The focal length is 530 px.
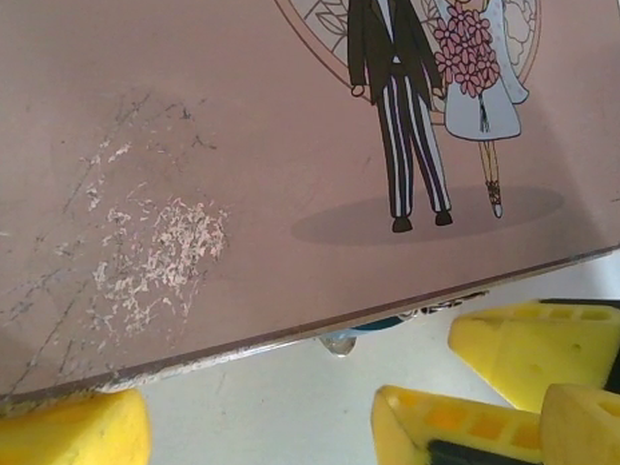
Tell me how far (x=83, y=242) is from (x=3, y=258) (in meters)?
0.011

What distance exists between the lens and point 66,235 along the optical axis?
86 millimetres

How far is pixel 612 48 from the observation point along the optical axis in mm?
205

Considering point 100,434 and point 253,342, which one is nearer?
point 100,434

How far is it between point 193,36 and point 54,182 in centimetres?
3.8

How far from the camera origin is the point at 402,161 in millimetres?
130

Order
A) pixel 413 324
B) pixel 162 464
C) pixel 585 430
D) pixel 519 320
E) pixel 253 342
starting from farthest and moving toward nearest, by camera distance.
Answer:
pixel 413 324 → pixel 519 320 → pixel 162 464 → pixel 253 342 → pixel 585 430

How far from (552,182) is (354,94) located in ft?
0.274

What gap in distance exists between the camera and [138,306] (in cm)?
9.1

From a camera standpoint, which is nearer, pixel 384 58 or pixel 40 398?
pixel 40 398

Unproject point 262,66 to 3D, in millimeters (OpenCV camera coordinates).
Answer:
(-10, -35, 110)

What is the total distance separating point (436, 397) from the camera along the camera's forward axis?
14.9 centimetres

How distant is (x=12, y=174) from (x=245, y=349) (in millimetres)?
50

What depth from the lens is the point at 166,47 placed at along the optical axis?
97 millimetres

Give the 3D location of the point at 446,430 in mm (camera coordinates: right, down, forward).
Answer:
(35, 50, 133)

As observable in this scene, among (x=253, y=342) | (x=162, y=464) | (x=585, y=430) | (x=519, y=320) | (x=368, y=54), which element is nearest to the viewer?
(x=585, y=430)

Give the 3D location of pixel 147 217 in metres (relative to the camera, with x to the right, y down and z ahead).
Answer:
(-0.028, -0.003, 0.093)

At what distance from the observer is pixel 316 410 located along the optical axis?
206mm

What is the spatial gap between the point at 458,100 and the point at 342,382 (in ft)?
0.406

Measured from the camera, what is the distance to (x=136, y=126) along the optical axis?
0.306 feet

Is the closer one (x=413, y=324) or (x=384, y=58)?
(x=384, y=58)

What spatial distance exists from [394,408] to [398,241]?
2.00 inches

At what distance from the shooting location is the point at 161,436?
0.171 metres
